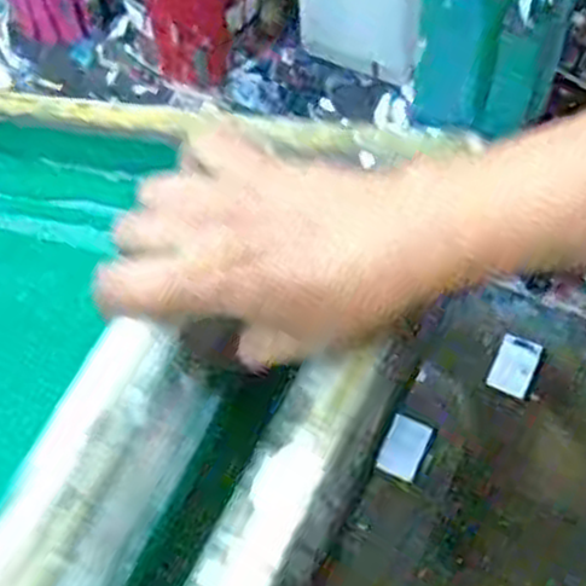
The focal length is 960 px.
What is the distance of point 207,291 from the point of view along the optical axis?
0.387m

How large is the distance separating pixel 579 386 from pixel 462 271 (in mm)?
328

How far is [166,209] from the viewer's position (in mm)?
415

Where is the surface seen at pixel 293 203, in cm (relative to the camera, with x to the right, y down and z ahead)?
(0.0, -3.6, 38.6)

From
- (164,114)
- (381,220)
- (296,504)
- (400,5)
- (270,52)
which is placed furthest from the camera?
(270,52)

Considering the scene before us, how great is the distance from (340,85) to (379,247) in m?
0.435

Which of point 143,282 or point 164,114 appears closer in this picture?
point 143,282

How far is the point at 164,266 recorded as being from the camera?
0.395 metres

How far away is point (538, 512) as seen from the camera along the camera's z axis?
2.127 ft

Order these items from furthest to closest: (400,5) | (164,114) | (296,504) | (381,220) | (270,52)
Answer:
1. (270,52)
2. (400,5)
3. (164,114)
4. (296,504)
5. (381,220)

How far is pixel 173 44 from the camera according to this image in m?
0.763

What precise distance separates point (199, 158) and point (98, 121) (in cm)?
23.9

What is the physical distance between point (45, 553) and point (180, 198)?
0.154 meters

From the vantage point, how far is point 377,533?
2.113ft

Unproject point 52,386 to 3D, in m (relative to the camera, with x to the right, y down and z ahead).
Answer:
(-0.149, 0.057, 0.597)

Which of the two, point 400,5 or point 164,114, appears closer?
point 164,114

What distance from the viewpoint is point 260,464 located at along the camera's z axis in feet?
1.426

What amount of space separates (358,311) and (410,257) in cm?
3.2

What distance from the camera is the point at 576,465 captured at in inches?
25.96

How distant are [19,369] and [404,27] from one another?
0.374 m

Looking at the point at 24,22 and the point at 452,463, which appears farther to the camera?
the point at 24,22

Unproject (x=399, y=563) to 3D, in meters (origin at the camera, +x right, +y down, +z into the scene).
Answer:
(0.070, 0.177, 0.637)

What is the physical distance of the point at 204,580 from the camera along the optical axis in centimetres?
41.5
